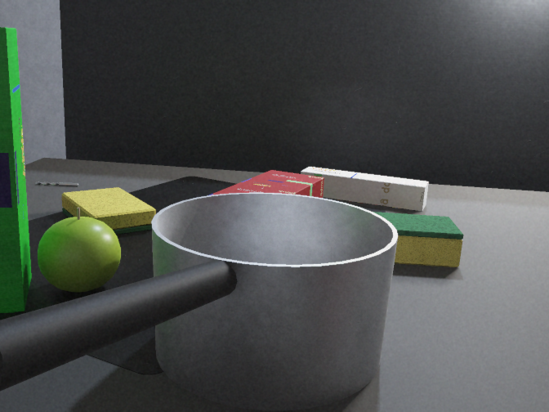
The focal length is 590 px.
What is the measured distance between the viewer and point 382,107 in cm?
110.0

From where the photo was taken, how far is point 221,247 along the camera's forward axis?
0.49 m

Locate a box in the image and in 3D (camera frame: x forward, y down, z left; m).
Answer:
[372,189], at (0.849, -0.024, -0.141)

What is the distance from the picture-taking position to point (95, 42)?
3.650 feet

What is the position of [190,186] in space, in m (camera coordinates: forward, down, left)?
(0.901, -0.029, 0.127)

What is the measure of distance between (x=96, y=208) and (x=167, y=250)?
33.6 centimetres

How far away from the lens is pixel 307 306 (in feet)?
1.13

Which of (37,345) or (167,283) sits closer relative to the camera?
(37,345)

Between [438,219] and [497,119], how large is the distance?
0.52 m

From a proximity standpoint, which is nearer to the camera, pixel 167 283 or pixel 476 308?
pixel 167 283

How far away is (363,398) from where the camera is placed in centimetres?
38.0

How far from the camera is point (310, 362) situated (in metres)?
0.36

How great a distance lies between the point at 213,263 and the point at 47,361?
0.446 ft

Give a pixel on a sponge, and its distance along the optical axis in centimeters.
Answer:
[110,208], 67.6 centimeters

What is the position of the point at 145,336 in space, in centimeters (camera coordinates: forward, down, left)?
(44.4, 9.7, 9.6)

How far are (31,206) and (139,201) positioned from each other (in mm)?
155

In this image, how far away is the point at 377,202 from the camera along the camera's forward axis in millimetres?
851

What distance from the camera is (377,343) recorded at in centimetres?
39.3

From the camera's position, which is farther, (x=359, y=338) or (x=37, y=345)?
(x=359, y=338)

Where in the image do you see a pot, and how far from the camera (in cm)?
(235, 336), 35.0 cm
